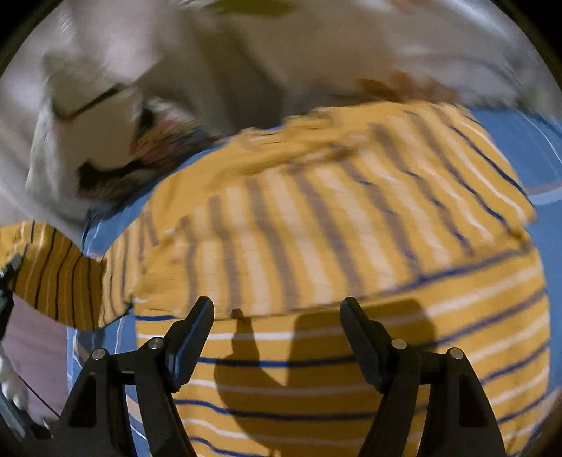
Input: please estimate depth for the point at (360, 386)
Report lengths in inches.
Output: 3.9 in
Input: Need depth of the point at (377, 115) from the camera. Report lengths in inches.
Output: 6.3 in
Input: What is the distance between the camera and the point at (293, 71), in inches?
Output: 7.6 in
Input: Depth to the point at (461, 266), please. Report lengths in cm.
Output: 9.9 cm
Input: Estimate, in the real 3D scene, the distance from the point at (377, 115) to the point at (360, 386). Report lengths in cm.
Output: 21.5 cm
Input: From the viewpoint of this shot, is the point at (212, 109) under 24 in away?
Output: yes
